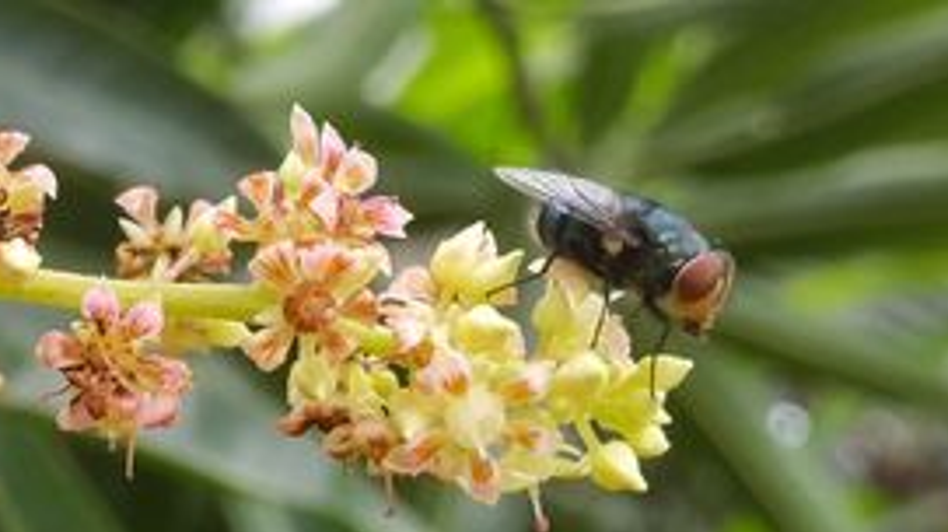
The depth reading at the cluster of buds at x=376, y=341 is 5.2 inches.
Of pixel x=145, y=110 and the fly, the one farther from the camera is pixel x=145, y=110.
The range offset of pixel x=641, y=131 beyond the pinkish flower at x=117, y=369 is 7.2 inches.
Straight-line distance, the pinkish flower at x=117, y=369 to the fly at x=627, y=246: 1.0 inches.
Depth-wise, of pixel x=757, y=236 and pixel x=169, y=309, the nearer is pixel x=169, y=309.
